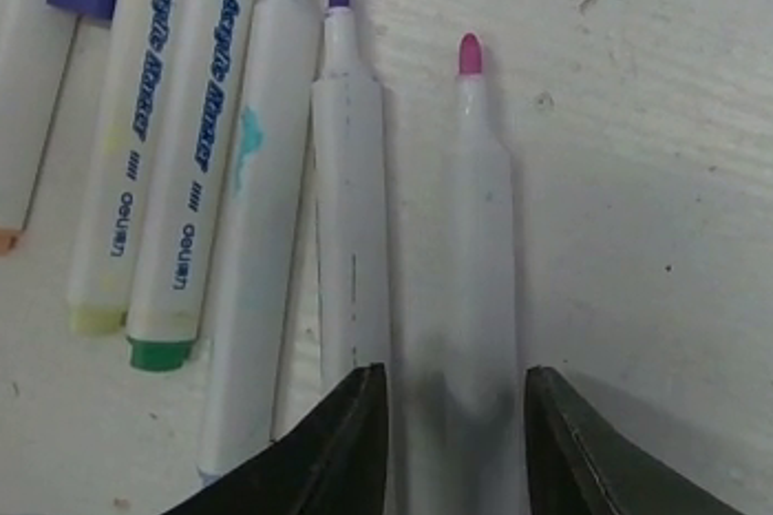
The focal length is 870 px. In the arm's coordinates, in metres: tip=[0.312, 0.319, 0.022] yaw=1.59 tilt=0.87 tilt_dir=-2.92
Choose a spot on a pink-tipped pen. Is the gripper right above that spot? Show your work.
Pink-tipped pen: at (484, 261)
Where the gripper would land: (458, 353)
Error right in the image ≈ 0.004 m
Error up in the image ≈ 0.016 m
Image right, in the arm's axes = (cos(yaw), sin(yaw)) = (cos(1.59), sin(1.59)) = (-0.019, 1.000)
Image up, in the arm's axes = (-sin(yaw), cos(yaw)) = (-1.000, -0.019)
Move = error right · image right + error up · image up = 0.004 · (-0.019, 1.000) + 0.016 · (-1.000, -0.019) = (-0.016, 0.004) m
New position = tip + move = (0.312, 0.319) + (-0.016, 0.004) = (0.296, 0.323) m
Distance to move = √((-0.016)² + 0.004²) = 0.016 m
Lined up (within 0.02 m)? 0.016 < 0.02, so yes
